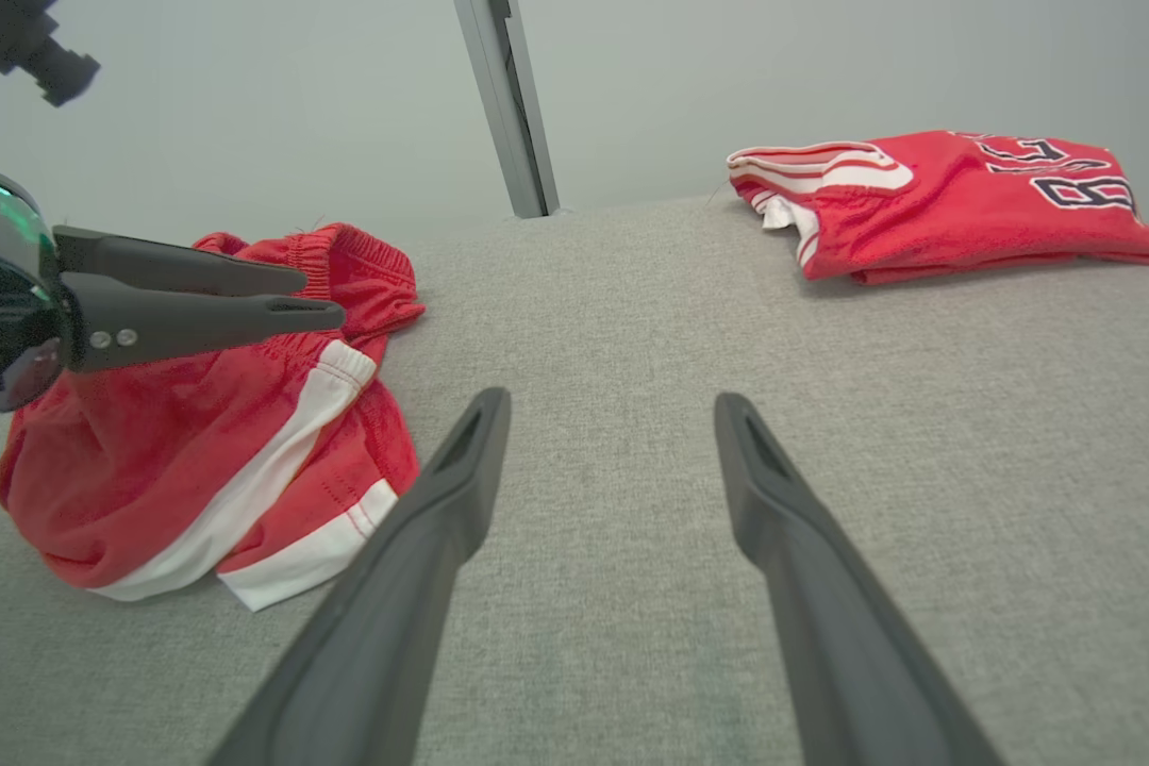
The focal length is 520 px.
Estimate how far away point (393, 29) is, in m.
0.556
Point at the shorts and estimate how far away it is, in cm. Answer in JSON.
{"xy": [172, 468], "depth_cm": 17.9}
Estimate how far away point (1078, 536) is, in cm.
16.4
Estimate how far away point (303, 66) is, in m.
0.579
